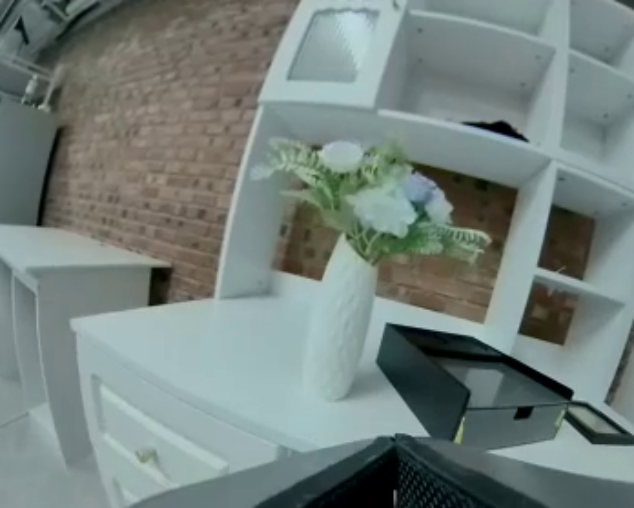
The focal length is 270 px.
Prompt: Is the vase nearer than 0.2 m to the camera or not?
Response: no

